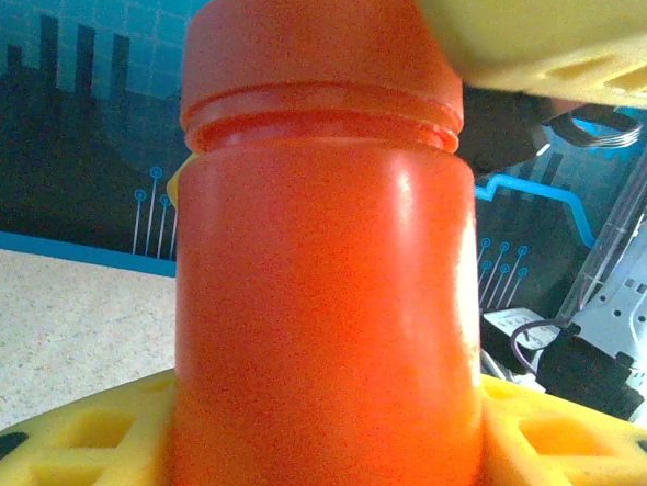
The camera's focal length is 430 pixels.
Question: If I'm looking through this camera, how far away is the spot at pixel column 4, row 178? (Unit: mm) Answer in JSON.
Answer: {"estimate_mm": 589}

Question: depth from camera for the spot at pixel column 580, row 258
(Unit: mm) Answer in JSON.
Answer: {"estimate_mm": 759}

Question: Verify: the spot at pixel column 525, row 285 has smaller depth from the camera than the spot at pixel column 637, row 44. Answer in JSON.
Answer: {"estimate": false}

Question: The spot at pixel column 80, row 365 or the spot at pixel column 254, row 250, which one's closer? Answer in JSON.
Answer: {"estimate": "spot at pixel column 254, row 250"}

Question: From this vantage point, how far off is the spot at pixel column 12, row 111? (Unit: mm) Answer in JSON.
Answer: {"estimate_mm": 556}

